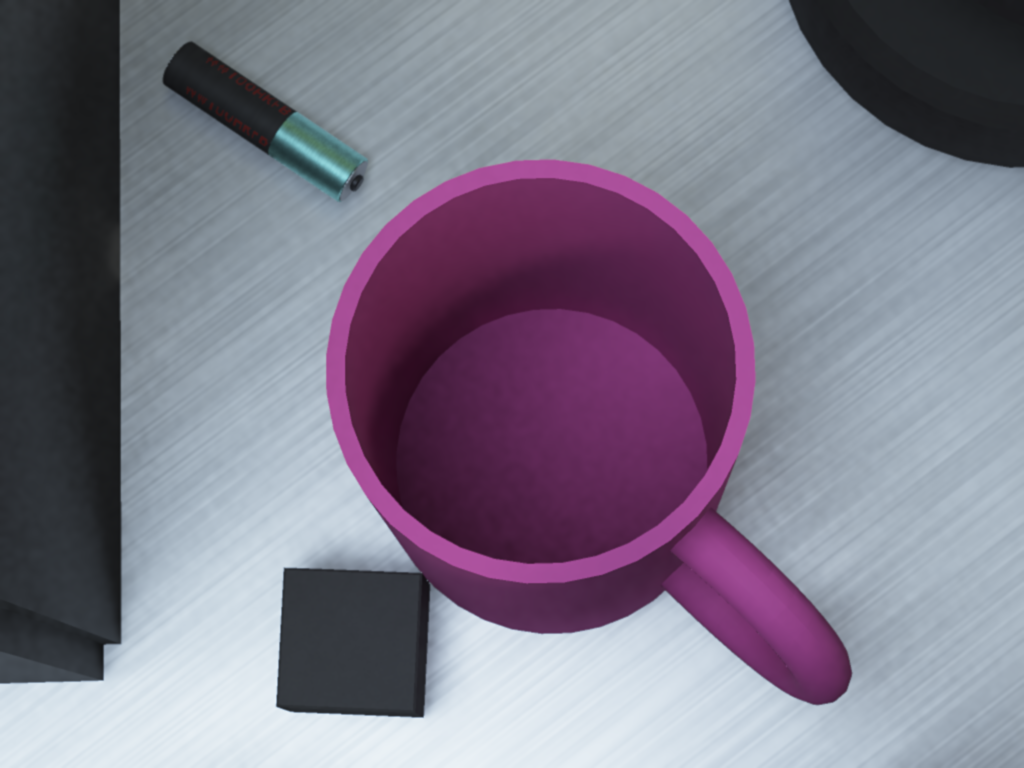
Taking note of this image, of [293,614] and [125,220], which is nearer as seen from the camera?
[293,614]

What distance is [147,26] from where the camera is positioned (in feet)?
1.794

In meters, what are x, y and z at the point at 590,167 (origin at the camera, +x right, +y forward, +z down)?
(0.012, 0.422, -0.034)

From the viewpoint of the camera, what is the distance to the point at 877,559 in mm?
525

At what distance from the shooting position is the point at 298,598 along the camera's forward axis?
0.501 m

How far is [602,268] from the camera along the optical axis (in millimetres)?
483

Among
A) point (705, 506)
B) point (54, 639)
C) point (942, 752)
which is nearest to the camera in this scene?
point (705, 506)

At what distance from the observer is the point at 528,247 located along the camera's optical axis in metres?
0.473

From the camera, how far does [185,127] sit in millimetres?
543

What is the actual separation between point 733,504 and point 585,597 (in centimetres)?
8.7

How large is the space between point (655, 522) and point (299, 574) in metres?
0.072

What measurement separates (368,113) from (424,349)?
0.196 feet

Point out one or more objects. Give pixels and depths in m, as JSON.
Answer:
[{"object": "mug", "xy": [564, 413], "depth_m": 0.527}]

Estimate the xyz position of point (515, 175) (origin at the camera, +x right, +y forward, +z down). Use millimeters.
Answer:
(1, 423, -33)

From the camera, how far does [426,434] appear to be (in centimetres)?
52.7

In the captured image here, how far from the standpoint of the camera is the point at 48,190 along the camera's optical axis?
0.468 m

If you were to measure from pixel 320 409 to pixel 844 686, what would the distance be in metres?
0.134

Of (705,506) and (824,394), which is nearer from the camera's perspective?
(705,506)
